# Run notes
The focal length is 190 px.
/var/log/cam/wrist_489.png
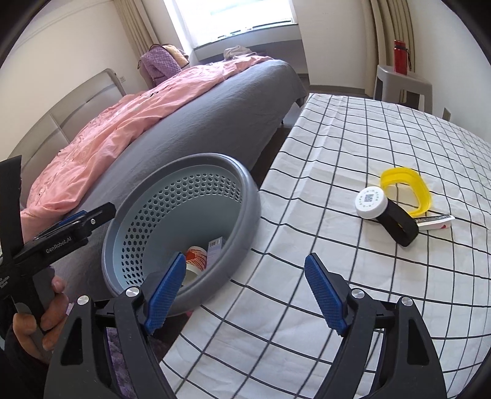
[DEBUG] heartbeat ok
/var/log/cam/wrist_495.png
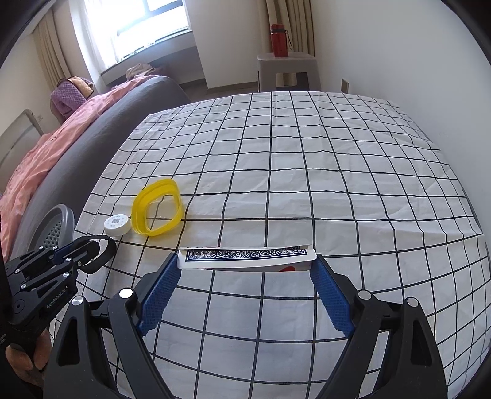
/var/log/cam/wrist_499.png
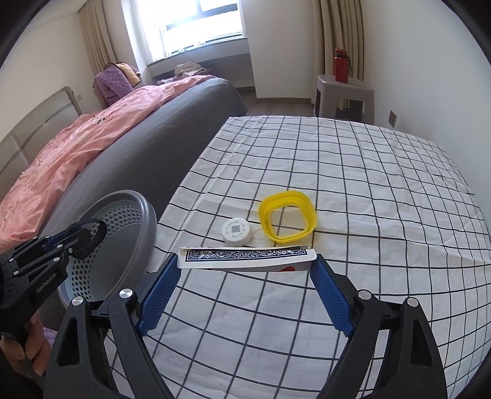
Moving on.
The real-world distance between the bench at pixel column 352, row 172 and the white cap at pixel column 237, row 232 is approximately 23.2 cm.
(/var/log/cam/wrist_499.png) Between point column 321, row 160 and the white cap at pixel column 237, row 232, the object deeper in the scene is point column 321, row 160.
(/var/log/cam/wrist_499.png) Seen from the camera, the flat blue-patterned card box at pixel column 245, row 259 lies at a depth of 10.8 cm.
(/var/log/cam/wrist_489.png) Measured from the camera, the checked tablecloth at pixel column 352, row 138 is 27.7 cm away.
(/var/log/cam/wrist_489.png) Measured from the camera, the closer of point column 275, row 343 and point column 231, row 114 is point column 275, row 343.
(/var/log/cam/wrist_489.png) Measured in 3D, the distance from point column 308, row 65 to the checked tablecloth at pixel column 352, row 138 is 176.5 cm.
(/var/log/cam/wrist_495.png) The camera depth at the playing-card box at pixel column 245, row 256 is 10.9 cm.
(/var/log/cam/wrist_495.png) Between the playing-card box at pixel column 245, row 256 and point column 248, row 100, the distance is 38.8 cm.
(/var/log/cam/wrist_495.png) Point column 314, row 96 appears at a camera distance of 36.9 cm.
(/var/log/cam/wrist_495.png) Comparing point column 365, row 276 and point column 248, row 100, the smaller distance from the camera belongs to point column 365, row 276.
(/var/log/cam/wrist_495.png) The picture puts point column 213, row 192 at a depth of 23.0 cm.
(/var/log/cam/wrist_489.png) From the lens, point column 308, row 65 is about 141.6 cm away.
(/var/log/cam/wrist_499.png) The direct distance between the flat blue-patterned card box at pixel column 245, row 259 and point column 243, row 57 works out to 242.3 cm.
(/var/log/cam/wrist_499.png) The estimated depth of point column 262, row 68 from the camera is 150.8 cm.
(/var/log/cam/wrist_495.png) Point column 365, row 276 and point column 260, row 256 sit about 11.3 cm from each other.
